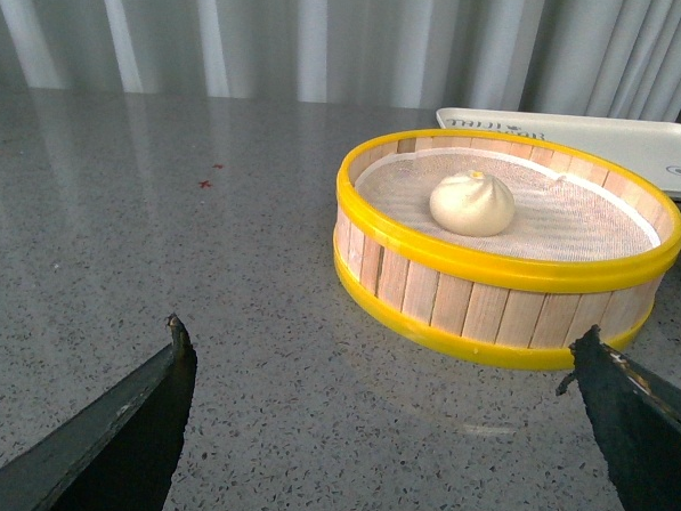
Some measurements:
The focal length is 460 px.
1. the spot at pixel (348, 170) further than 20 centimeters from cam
Yes.
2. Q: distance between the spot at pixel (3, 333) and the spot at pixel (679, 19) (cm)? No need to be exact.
86 centimeters.
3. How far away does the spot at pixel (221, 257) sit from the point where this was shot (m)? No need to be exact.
0.33 meters.
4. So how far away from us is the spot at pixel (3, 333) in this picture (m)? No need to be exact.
0.25 meters.
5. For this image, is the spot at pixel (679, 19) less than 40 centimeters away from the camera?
No.
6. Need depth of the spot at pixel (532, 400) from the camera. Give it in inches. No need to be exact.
9 inches.
